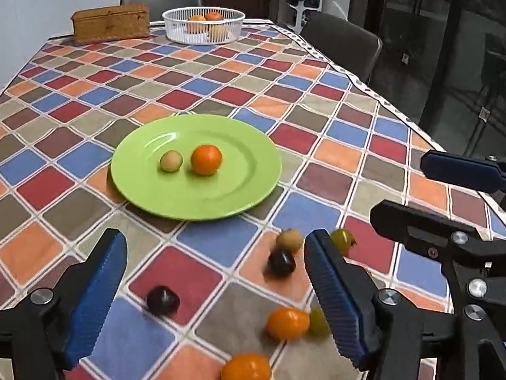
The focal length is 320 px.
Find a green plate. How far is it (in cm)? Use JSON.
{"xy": [142, 178], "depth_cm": 38.8}
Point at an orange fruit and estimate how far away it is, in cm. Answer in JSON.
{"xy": [246, 371], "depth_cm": 19.1}
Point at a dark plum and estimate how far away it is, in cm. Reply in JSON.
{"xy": [163, 300], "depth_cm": 24.7}
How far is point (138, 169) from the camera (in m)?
0.403
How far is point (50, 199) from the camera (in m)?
0.366
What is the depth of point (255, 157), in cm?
42.9
